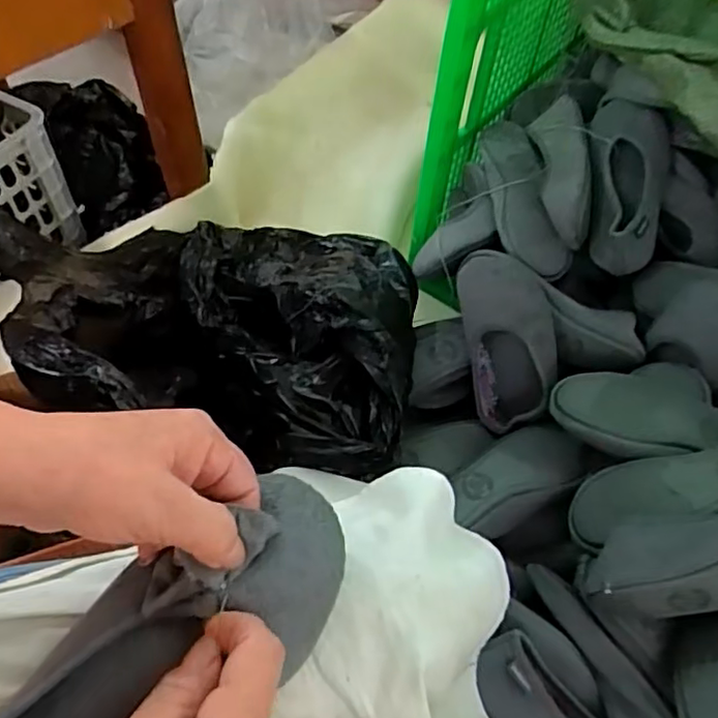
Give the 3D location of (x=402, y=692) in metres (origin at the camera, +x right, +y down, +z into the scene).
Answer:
(0.023, 0.174, 0.342)

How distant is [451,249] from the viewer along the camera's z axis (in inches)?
32.08

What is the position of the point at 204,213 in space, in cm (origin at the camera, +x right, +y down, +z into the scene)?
(-19.6, -18.4, 82.9)

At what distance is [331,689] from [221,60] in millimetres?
1200

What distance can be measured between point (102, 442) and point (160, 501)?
1.38 inches

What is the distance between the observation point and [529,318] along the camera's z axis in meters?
0.731

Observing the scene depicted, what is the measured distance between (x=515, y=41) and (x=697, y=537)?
0.640 metres

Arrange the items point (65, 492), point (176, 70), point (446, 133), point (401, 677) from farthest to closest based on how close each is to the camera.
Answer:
1. point (446, 133)
2. point (176, 70)
3. point (401, 677)
4. point (65, 492)

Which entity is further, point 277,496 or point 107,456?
point 277,496

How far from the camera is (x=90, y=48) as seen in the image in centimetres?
133.8

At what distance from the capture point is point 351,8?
1.415 meters

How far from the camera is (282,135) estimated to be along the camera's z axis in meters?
1.165

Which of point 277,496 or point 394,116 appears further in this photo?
point 394,116

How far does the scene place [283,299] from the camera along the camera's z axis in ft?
2.394

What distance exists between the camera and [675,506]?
593 mm

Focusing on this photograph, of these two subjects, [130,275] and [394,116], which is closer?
[130,275]

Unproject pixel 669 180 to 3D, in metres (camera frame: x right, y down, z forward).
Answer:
(0.395, -0.227, 0.833)

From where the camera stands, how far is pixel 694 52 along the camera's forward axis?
775 millimetres

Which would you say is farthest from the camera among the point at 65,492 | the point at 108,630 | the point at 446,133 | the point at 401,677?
the point at 446,133

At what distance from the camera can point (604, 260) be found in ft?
2.525

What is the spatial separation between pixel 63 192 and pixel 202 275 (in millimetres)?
355

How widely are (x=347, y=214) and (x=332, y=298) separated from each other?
439 millimetres

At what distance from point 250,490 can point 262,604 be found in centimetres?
5.4
